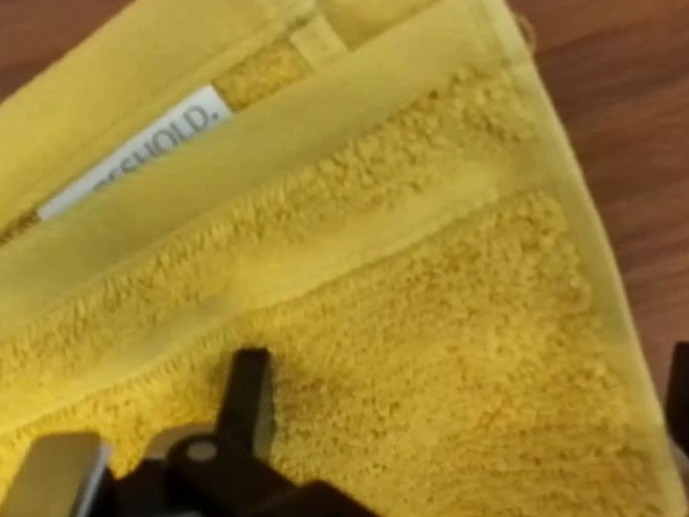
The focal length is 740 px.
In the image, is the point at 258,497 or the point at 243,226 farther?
the point at 243,226

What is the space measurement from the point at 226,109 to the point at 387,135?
0.105ft

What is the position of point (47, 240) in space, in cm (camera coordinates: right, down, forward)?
(-6.1, -0.4, 15.1)

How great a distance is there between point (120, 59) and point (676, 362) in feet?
0.43

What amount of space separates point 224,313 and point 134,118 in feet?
0.14

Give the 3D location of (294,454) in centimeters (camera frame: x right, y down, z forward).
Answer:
(-1.1, 4.4, 16.4)

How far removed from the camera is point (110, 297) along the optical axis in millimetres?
155

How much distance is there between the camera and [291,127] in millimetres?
144

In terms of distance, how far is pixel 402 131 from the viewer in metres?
0.14

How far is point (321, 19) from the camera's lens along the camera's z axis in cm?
14.1

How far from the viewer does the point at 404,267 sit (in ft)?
0.50

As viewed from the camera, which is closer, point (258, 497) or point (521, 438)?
point (258, 497)

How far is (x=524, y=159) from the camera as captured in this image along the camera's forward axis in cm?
14.6

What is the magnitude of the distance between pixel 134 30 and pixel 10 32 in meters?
0.04

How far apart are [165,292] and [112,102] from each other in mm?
39

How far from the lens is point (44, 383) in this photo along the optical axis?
6.30 inches

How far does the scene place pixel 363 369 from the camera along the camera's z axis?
158 mm

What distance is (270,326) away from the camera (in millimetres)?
156

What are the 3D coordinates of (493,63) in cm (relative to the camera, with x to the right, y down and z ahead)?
(2.8, -3.7, 14.1)

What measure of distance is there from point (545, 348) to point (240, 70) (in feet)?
0.28
